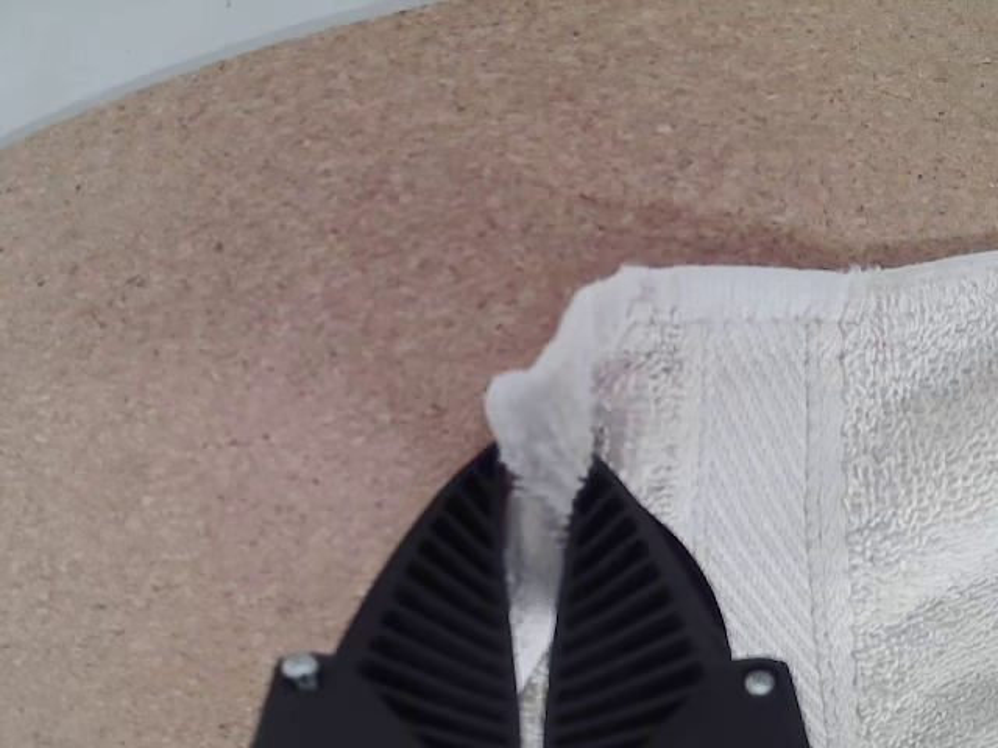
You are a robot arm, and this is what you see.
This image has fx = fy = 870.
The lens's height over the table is 12.3 centimeters.
